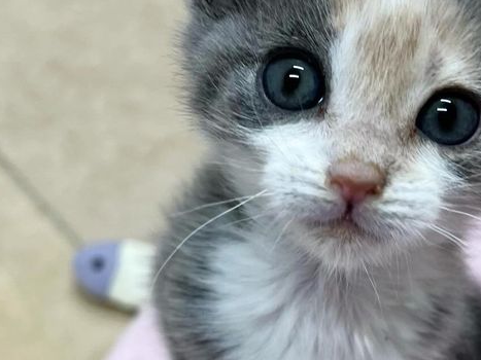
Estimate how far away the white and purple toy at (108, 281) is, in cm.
30.5
